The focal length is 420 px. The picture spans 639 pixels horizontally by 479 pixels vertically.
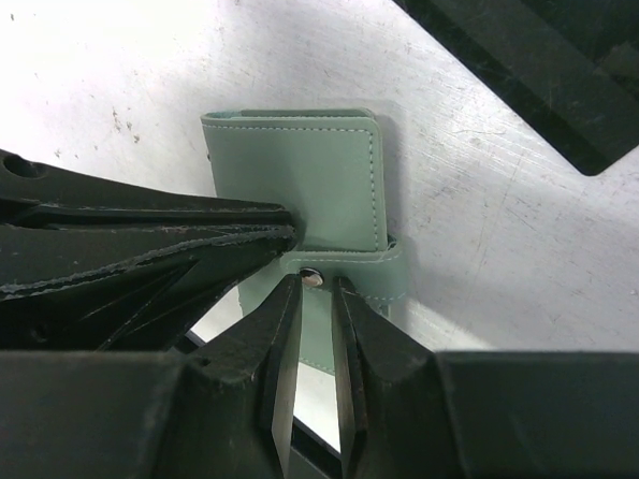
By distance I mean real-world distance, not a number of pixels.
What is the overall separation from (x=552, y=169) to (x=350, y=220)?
60 millimetres

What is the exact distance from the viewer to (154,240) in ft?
0.381

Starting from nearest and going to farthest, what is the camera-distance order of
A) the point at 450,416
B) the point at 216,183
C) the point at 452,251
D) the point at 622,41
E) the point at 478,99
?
the point at 450,416
the point at 622,41
the point at 478,99
the point at 452,251
the point at 216,183

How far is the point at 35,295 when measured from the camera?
10.9cm

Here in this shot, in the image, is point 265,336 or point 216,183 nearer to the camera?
point 265,336

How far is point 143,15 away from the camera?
0.176 metres

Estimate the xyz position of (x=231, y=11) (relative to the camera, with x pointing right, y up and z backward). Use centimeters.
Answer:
(-3.1, 8.1, -14.8)

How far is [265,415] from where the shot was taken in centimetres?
6.4

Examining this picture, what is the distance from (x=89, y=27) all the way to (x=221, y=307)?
0.509 ft

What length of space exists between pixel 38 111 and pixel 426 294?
269mm

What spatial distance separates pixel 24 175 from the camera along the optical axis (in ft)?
0.353

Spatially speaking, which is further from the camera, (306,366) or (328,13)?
(306,366)

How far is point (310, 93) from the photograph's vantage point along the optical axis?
0.143 metres

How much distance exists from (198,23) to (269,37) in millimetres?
36

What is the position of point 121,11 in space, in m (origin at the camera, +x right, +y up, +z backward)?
(-0.086, 0.100, -0.182)

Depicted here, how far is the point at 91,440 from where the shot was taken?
3.0 cm

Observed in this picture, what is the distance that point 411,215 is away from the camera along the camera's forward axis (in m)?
0.139

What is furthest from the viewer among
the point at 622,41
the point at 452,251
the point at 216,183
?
the point at 216,183

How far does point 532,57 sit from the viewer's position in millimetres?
100

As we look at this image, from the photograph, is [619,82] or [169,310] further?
[169,310]

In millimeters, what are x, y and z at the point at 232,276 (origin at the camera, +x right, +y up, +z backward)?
(-30, -13, -148)

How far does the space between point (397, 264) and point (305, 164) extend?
0.045 metres

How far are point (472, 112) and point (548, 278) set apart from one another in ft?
0.173
